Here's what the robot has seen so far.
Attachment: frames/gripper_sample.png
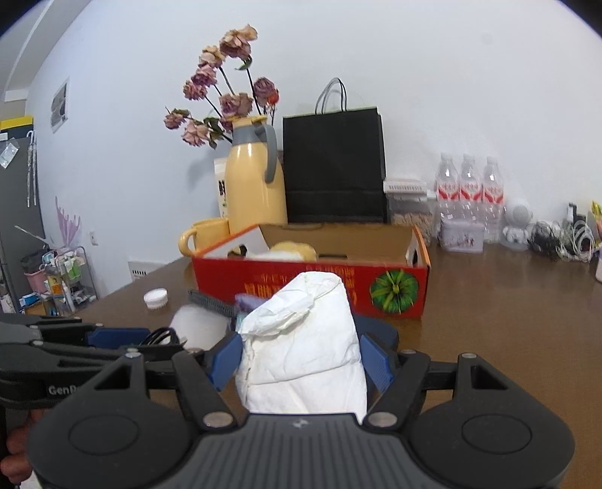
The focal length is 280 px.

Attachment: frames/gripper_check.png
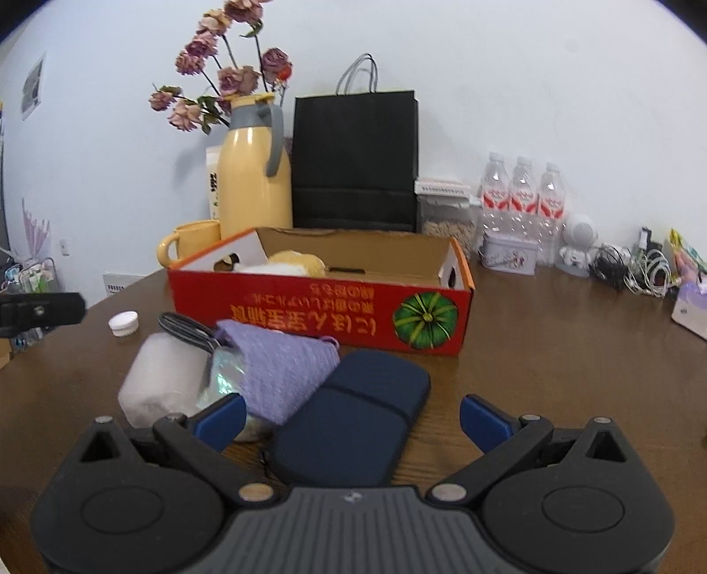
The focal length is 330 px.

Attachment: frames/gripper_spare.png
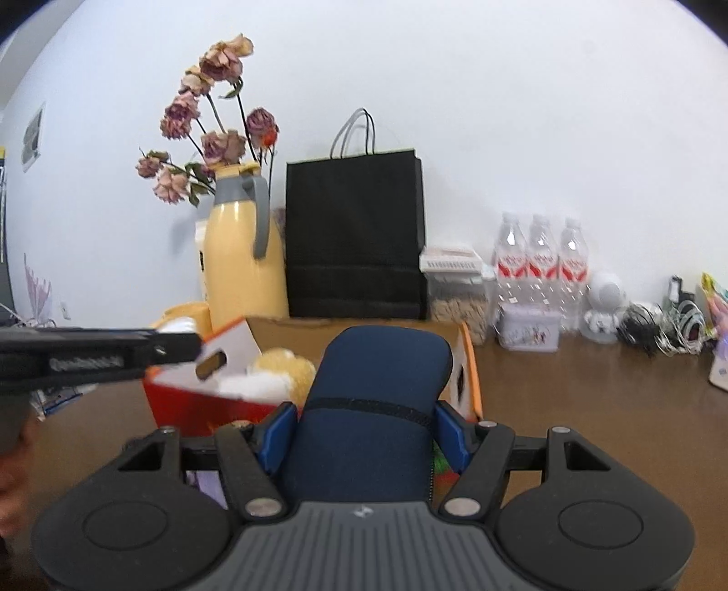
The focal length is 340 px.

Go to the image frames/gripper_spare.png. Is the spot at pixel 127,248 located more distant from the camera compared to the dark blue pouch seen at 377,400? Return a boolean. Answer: true
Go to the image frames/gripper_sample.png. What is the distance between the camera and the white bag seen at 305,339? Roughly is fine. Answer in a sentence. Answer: Its depth is about 0.14 m.
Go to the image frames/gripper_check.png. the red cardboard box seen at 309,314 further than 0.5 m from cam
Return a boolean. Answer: false
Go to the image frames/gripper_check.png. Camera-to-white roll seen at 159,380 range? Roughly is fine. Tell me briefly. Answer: Depth: 0.20 m.
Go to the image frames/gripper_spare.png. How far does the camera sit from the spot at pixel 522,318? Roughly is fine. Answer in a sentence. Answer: I'd say 0.51 m.
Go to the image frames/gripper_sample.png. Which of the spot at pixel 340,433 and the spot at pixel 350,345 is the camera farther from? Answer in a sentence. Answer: The farther one is the spot at pixel 350,345.
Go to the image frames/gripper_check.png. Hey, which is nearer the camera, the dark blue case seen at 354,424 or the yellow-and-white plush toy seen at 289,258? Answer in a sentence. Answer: That's the dark blue case.
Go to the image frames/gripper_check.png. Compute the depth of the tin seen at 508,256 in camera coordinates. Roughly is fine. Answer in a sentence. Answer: It's 0.55 m away.
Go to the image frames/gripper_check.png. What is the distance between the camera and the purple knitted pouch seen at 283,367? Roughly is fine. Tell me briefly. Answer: 0.20 m or so.
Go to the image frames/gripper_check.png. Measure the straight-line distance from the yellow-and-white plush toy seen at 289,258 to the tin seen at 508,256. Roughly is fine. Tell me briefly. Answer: ~0.40 m
